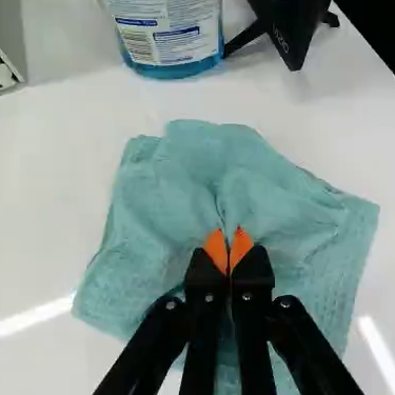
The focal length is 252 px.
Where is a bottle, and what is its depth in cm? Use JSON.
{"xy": [162, 24], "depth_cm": 22.1}
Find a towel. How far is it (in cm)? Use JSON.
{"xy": [178, 180], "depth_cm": 21.1}
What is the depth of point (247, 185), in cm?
21.4
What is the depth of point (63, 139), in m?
0.254
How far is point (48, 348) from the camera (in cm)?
19.0
